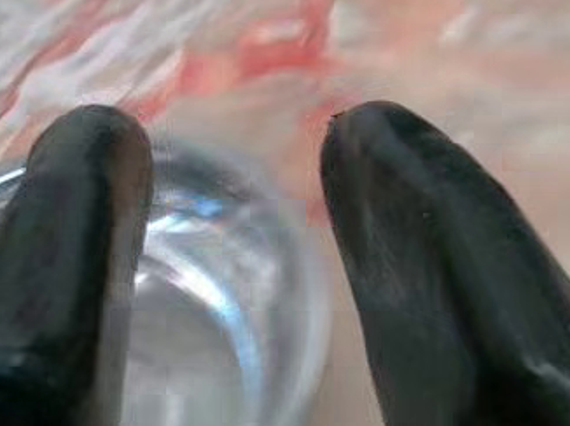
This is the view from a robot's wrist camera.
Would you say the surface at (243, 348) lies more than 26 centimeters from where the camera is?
Nope.
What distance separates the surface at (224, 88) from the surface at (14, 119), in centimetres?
10.2
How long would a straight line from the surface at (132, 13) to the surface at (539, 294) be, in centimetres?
32.9
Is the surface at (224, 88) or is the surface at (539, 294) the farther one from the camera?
surface at (224, 88)
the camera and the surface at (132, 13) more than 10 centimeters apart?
Yep.
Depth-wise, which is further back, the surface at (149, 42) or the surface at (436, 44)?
surface at (149, 42)
